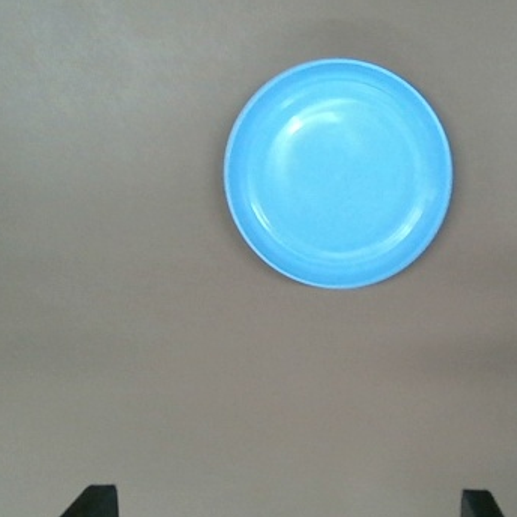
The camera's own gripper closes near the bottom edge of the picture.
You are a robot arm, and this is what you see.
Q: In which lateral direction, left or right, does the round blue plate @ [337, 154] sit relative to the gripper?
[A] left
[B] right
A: B
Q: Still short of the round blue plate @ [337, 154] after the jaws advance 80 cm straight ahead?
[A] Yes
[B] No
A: B
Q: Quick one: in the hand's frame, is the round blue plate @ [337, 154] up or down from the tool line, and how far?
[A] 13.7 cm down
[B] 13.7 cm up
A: B
